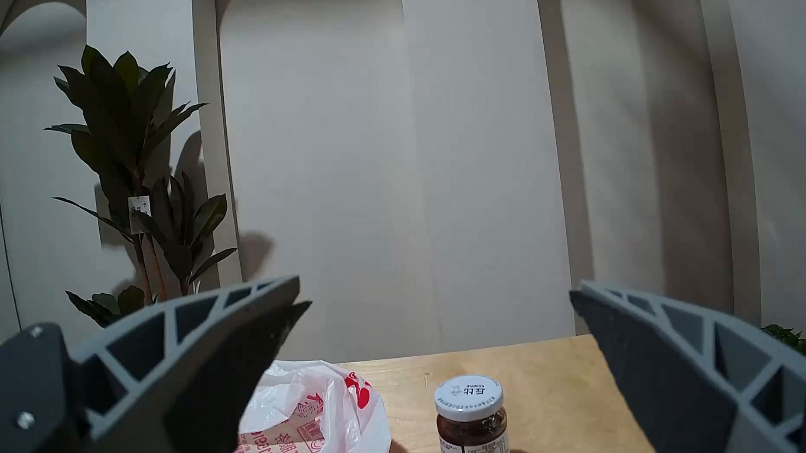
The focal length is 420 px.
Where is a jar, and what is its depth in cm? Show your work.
Position in the image: (472, 439)
Edges: (439, 442), (508, 435)
Span in pixels = sqrt((508 - 439)^2 + (442 - 435)^2) = 69 px
Real span: about 5.4 cm
Distance = focal length * real span / span in pixels = 420 * 5.4 / 69 = 32.9 cm
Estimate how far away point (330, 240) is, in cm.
170.2
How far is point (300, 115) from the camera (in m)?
1.705
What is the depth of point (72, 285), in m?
1.688
